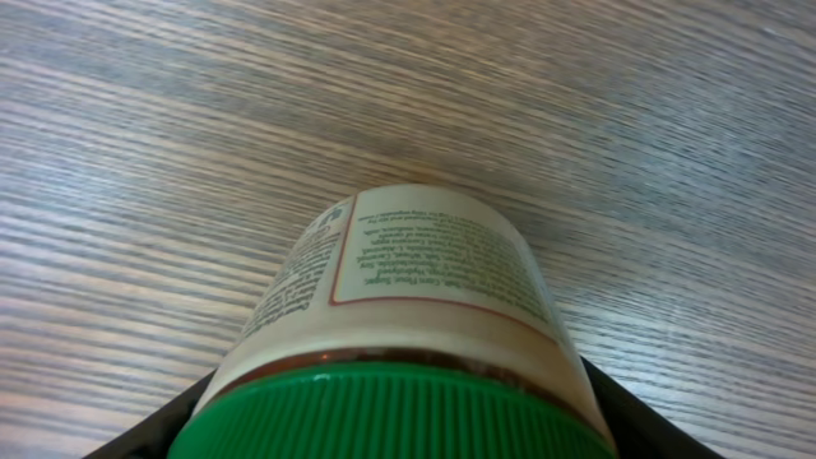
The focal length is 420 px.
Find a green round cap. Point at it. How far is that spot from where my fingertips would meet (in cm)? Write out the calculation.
Where the fingertips would meet: pixel (405, 376), depth ~ 9.5 cm
Green round cap: pixel (335, 409), depth ~ 5.3 cm
Ahead = object depth - fingertip depth = 5.3 - 9.5 = -4.2 cm
Right of the fingertips ~ -0.8 cm
Down from the fingertips ~ -1.1 cm
Total distance = sqrt(ahead**2 + right**2 + down**2) = sqrt((-4.2)**2 + (-0.8)**2 + (-1.1)**2) = 4.4 cm
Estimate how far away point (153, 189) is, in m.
0.133
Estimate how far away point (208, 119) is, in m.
0.123
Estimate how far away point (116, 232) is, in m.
0.140
